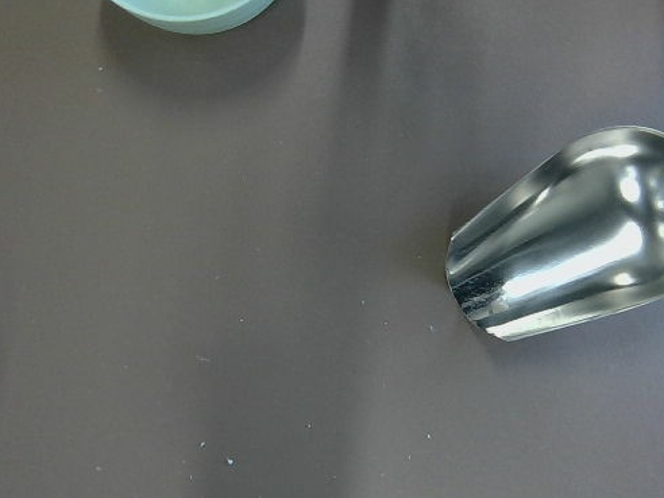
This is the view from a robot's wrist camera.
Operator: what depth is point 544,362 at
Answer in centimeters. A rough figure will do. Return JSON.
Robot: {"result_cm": 36}
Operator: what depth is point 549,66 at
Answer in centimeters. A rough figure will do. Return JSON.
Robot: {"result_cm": 39}
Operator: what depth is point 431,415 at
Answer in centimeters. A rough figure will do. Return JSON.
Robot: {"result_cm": 36}
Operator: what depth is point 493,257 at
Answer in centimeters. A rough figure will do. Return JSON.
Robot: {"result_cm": 36}
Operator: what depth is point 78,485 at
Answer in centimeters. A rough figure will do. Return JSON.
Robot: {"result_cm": 38}
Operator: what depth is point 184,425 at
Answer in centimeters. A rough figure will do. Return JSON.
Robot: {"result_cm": 37}
